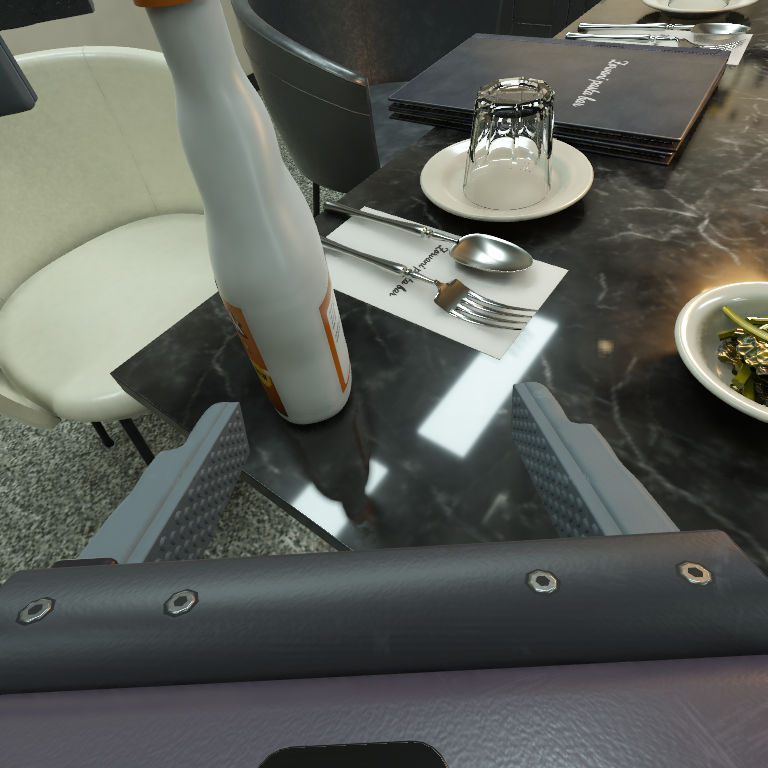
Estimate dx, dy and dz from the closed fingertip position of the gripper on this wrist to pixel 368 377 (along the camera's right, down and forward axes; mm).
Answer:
(-8, -16, 163)

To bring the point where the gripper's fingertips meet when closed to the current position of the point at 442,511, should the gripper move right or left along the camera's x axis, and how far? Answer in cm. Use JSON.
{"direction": "right", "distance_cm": 3.3}

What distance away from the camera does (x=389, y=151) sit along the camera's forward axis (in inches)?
44.23

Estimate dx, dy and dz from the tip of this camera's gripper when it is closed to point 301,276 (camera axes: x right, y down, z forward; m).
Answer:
(-0.036, -0.062, 0.064)

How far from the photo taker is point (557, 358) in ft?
1.046

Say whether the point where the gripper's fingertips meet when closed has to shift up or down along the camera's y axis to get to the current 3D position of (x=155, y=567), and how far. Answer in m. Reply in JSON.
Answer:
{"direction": "down", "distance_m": 0.017}

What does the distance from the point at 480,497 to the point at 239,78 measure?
225mm

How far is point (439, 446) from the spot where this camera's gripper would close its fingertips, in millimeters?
130

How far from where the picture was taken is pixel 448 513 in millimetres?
259

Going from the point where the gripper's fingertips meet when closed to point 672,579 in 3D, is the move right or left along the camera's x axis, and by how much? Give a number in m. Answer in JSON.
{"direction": "right", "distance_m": 0.041}

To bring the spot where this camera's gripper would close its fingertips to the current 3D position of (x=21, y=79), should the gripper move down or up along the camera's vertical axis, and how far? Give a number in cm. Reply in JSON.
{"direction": "up", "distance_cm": 10.6}

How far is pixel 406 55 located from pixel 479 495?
4.817ft

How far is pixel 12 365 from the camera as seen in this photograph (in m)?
0.798

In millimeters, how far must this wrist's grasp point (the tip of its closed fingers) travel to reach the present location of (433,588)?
98

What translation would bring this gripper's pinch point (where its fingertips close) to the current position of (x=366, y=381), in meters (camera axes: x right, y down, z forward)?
(-0.009, -0.013, 0.161)

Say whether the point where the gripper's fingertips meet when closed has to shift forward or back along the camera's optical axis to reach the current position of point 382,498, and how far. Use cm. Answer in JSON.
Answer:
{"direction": "forward", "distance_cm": 10.6}

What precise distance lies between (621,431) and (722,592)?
0.234 metres

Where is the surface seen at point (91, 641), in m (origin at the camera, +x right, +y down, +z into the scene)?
(-0.038, 0.034, 0.064)

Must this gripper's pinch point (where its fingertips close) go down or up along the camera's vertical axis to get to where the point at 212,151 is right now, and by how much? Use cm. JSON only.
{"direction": "up", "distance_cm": 10.7}

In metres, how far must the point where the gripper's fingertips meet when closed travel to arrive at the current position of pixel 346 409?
0.149
